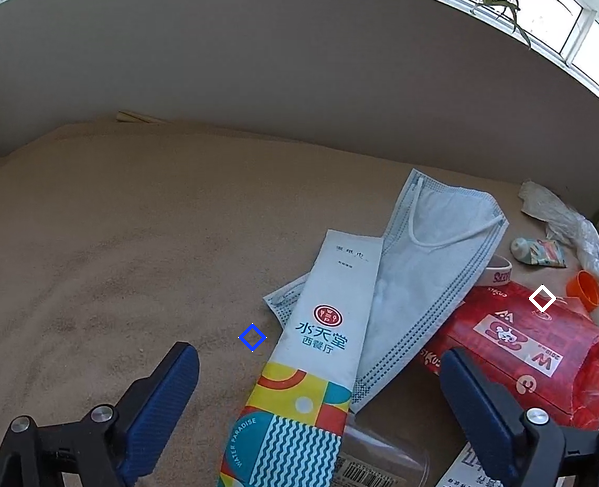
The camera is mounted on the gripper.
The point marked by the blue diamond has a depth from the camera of 7.5 inches.
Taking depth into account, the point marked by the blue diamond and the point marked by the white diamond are 7.6 inches apart.
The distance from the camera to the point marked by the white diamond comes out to 6.6 inches.
